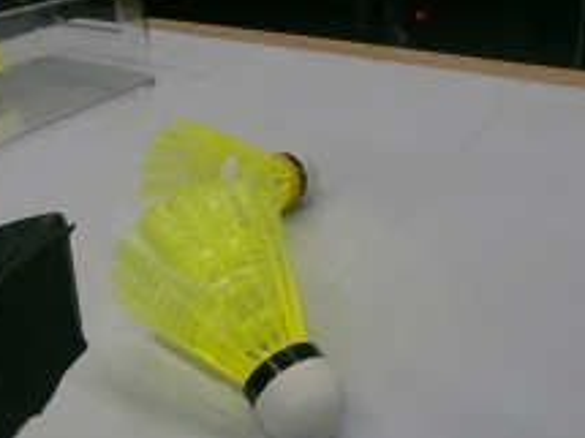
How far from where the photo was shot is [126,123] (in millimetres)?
399

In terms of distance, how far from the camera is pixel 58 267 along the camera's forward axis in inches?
3.11

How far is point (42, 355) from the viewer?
0.076m

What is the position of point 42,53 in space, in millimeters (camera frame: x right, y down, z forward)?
(-156, -104, 375)

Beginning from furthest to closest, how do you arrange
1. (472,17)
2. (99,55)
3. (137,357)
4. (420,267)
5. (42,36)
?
(472,17), (99,55), (42,36), (420,267), (137,357)

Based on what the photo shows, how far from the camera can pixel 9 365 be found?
0.070 metres

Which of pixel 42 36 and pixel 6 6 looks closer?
pixel 42 36

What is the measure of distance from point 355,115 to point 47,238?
1.063 ft

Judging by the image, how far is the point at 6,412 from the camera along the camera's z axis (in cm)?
7.0

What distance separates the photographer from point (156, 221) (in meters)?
0.186

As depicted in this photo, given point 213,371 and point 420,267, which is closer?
point 213,371

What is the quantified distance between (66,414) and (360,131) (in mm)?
238

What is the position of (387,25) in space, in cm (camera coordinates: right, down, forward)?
(21.3, -43.1, 130.9)

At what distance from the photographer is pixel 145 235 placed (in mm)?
186

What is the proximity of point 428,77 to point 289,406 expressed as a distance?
1.095 feet

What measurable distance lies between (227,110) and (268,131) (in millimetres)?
49

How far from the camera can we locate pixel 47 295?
0.077 m
